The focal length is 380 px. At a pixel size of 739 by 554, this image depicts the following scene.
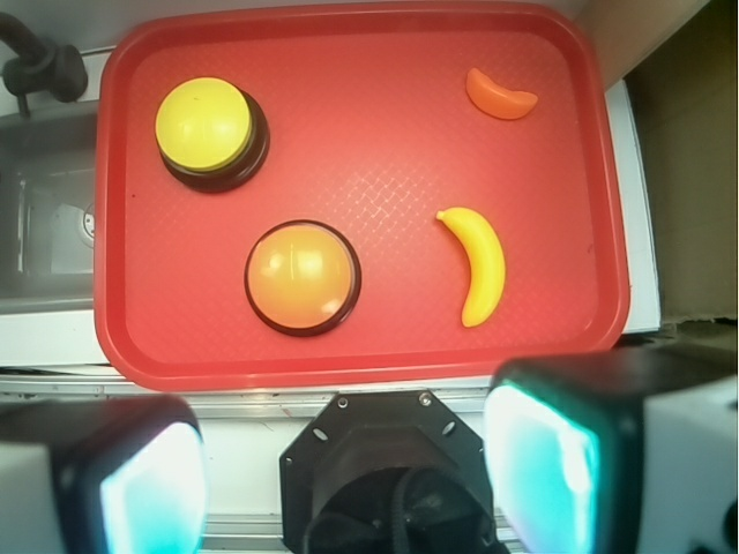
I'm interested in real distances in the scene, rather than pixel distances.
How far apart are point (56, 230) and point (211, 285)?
15.8 centimetres

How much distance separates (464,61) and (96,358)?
411mm

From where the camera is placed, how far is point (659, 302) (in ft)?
1.074

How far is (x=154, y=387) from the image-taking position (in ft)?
0.977

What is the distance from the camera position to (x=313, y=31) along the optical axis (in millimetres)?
321

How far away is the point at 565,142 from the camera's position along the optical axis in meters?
0.321

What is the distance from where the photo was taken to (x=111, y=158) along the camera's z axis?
30.7cm

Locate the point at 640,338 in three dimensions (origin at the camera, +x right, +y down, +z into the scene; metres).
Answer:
(0.260, 0.050, 0.326)

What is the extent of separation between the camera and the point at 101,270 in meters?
0.300

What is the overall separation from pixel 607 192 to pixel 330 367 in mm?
272

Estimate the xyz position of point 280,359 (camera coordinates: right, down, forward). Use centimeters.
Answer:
(-5.8, 6.3, 31.1)

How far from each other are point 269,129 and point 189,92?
0.067m

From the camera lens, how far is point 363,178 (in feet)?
1.035

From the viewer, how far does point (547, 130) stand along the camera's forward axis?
0.321 m

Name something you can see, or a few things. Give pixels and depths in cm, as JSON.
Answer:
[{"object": "red plastic tray", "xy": [359, 35], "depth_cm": 32.4}]
